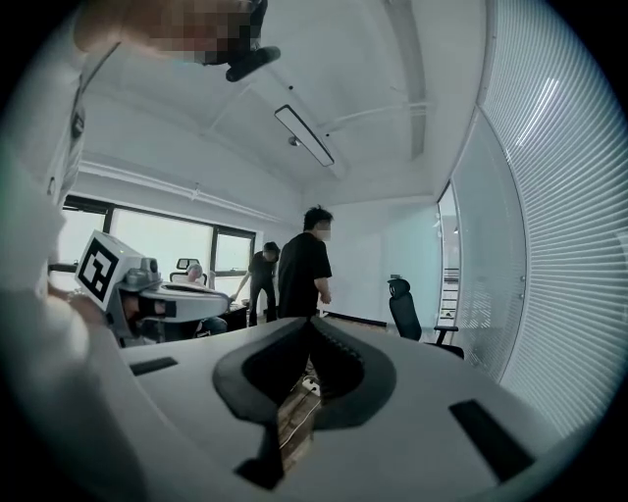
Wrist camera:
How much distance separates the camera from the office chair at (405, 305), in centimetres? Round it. That's 124 centimetres.
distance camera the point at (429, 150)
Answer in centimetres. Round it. Estimated at 191 centimetres.
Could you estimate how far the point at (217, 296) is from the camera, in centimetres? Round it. It's 15 centimetres away.
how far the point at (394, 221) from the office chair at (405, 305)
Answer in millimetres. Best guess: 1864 millimetres.
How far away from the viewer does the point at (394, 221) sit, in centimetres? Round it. Roughly 261 centimetres from the viewpoint.
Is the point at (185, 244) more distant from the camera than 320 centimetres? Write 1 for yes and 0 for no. 0
